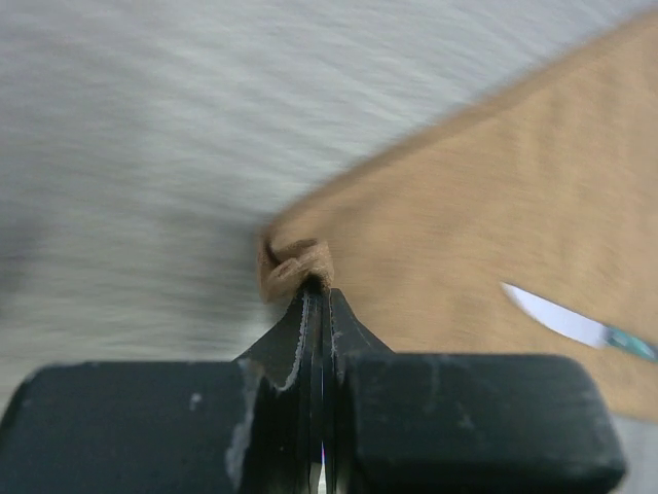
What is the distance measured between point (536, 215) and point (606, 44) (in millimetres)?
156

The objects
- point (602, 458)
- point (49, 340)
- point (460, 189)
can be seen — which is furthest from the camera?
point (460, 189)

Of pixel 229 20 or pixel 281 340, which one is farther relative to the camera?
pixel 229 20

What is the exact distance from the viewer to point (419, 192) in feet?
0.674

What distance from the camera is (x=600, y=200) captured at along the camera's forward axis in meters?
0.289

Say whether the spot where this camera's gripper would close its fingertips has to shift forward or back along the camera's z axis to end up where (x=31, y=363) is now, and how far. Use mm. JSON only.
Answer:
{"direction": "back", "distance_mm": 19}

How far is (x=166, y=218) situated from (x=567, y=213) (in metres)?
0.245

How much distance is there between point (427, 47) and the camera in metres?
0.211

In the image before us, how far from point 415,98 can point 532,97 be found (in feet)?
0.312

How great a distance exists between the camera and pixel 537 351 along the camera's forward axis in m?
0.256

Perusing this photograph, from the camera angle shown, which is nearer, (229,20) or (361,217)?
(229,20)

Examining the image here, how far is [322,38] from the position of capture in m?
0.181

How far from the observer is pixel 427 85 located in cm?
21.1

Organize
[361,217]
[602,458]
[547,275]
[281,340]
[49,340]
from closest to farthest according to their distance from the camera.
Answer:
[602,458] < [281,340] < [49,340] < [361,217] < [547,275]

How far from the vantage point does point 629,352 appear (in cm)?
30.9

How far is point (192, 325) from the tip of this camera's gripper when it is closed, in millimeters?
51

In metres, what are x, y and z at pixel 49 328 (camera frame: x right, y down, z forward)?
(-0.093, 0.026, 0.133)

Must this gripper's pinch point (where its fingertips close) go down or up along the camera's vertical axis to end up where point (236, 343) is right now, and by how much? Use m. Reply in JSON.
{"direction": "down", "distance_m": 0.020}

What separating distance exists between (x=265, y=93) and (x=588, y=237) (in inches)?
9.41

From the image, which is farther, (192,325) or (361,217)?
(361,217)

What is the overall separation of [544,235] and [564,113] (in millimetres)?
86

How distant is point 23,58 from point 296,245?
0.370ft

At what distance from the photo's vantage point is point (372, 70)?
7.65 inches

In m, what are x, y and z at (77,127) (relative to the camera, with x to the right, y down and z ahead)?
(-0.086, -0.041, 0.136)

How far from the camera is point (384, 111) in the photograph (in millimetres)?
198

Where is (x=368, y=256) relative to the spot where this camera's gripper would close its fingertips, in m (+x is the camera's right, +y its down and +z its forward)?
(0.022, -0.015, 0.044)

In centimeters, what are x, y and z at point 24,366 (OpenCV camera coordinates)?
(-9.9, 3.8, 13.0)
